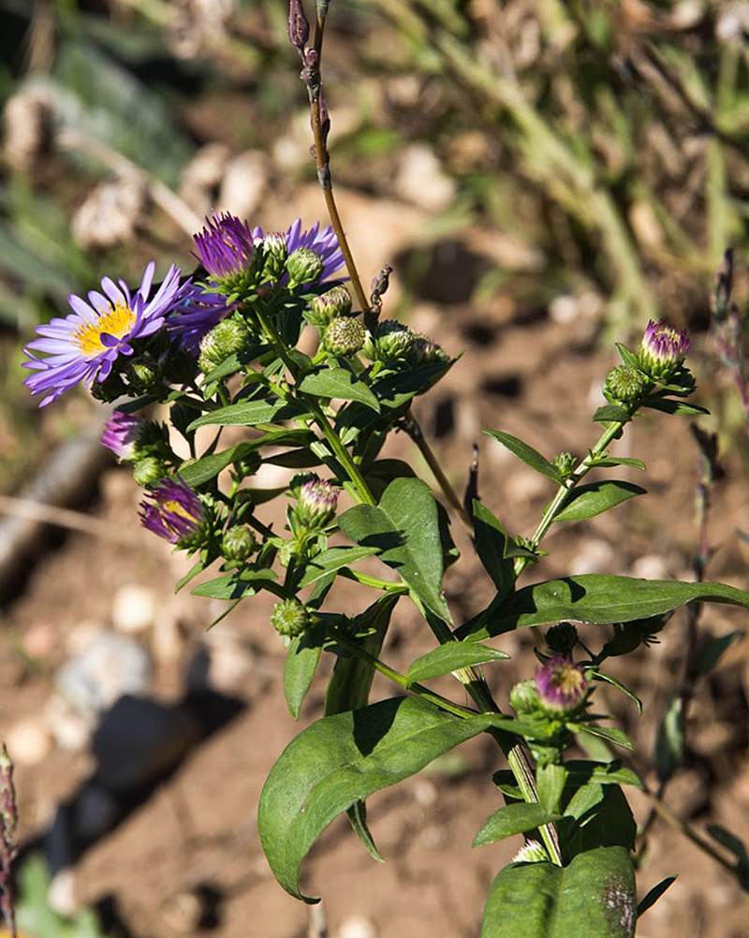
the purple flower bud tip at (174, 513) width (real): 1.2 centimetres
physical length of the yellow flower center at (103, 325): 1.2 centimetres
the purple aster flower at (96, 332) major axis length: 3.7 centimetres
